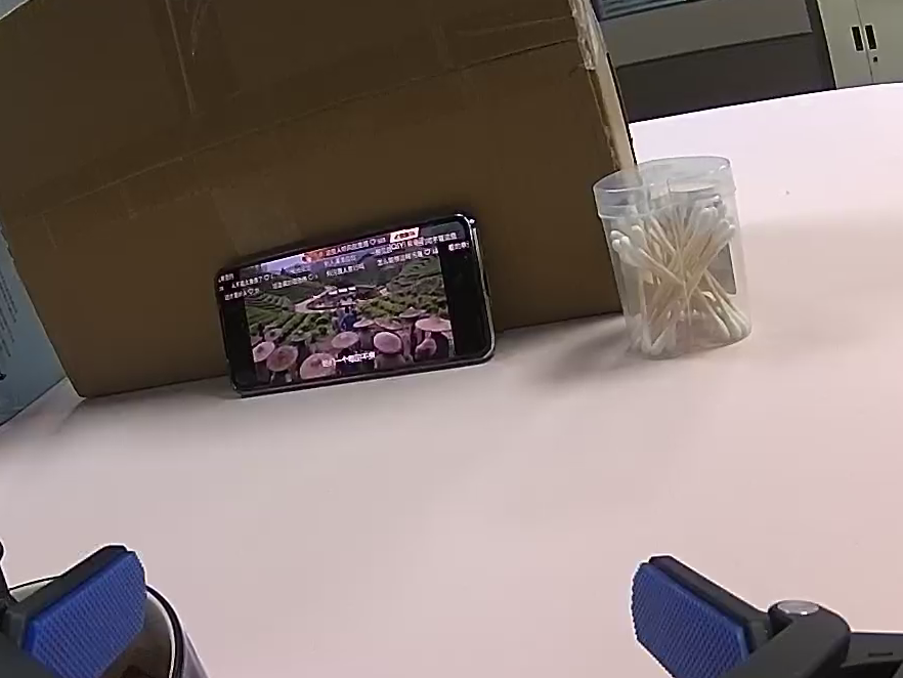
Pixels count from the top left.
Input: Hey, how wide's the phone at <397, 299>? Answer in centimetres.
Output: 8.0 cm
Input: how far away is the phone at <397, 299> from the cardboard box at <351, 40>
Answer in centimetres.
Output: 14.7 cm
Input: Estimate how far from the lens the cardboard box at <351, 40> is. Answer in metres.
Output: 0.391 m
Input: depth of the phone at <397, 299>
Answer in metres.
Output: 0.421 m
